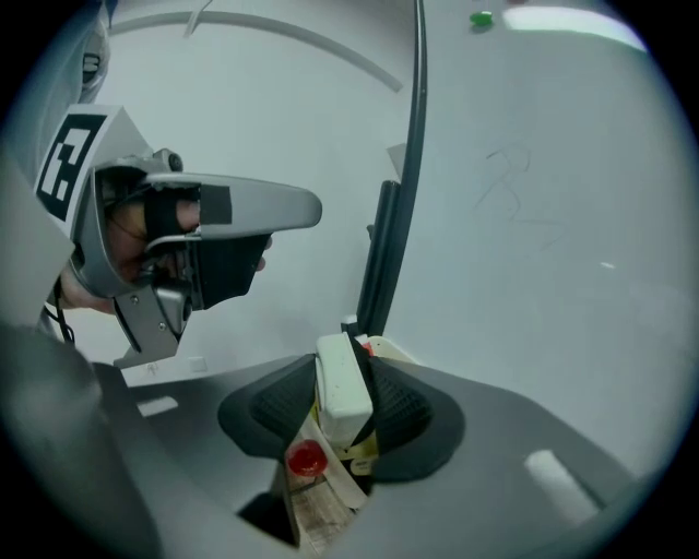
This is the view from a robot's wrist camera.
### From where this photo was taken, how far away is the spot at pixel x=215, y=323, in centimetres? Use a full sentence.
The camera is separated from the spot at pixel x=215, y=323 by 61.0 centimetres.

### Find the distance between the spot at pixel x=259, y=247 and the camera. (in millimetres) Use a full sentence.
The spot at pixel x=259, y=247 appears at a camera distance of 116 millimetres.

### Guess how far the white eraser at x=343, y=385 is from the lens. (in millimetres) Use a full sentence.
The z-distance from the camera to the white eraser at x=343, y=385 is 90 millimetres.

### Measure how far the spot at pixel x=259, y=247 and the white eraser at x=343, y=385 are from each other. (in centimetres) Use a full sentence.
The straight-line distance between the spot at pixel x=259, y=247 and the white eraser at x=343, y=385 is 11.3 centimetres.

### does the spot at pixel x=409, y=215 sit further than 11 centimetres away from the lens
yep

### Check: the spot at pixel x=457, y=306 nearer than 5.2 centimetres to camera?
nope

